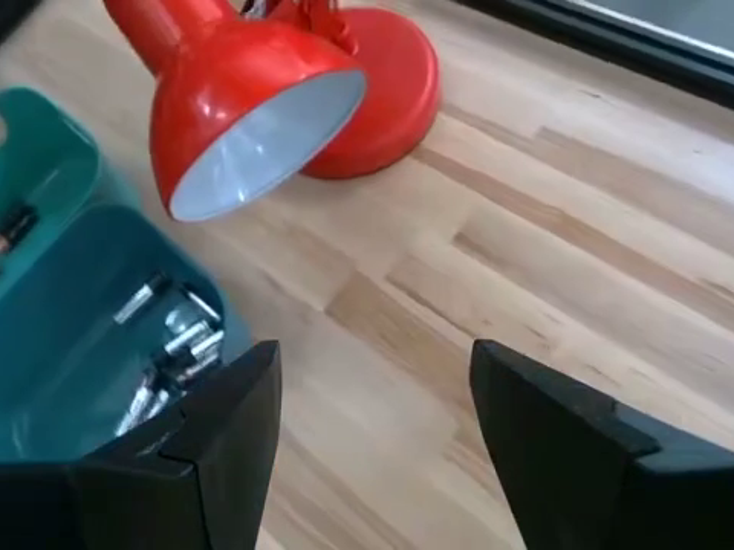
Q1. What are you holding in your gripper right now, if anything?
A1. Nothing

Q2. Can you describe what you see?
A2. A red desk lamp stands on a light wooden surface beside teal bins, one with several small dark and silvery items in it, while two black gripper fingers are open in the foreground.

Q3. Where along the depth axis is the red desk lamp seen at (251,92), counting from the camera?
A3. about 0.200 m

Q4. Between the point at (422,168) and the red desk lamp seen at (251,92), what's the distance?
A4. about 0.197 m

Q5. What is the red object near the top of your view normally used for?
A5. Giving light

Q6. ok so the point at (130,507) and the point at (684,446), which one is further away from the camera in this shot
A6. the point at (684,446)

